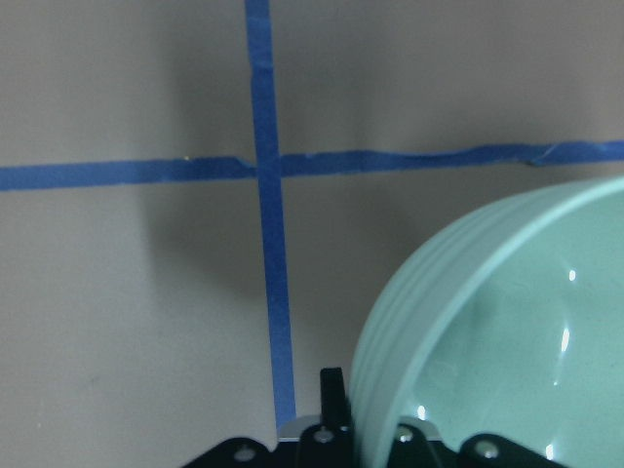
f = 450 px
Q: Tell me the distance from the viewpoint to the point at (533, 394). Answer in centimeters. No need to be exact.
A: The depth is 18 centimeters.
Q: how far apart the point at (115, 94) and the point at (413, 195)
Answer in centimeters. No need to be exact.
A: Looks like 14 centimeters.
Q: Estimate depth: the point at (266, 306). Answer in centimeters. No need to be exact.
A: Depth: 21 centimeters.
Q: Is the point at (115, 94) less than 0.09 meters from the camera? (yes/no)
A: No.
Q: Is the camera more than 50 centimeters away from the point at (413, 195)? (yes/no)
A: No.
